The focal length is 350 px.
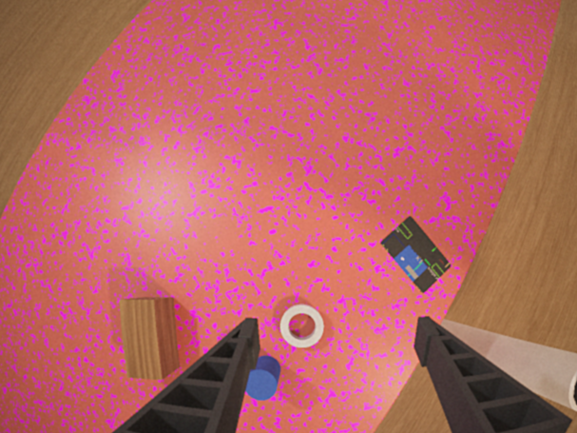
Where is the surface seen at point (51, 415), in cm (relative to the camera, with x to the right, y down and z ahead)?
(-37.5, 29.8, 38.9)

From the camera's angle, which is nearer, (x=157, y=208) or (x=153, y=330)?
(x=153, y=330)

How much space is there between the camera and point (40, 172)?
451 millimetres

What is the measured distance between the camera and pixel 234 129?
445 millimetres

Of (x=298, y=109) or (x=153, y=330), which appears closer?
(x=153, y=330)

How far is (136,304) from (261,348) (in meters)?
0.157

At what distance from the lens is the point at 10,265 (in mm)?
429

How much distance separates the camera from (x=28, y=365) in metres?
0.402

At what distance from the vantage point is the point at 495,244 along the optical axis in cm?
118.8

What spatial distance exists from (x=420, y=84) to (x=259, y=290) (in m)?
0.359

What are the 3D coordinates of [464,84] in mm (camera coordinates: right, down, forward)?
(259, -201, 446)

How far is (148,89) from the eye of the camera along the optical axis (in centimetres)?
46.3

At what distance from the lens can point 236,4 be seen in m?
0.484

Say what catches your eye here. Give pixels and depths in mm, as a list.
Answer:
- cylinder (263,379): 329 mm
- block (149,337): 346 mm
- card (415,254): 408 mm

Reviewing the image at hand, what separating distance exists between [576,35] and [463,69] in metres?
1.903

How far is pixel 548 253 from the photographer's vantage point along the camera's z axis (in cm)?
116.8

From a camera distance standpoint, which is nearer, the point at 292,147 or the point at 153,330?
the point at 153,330

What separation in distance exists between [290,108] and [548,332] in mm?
1418
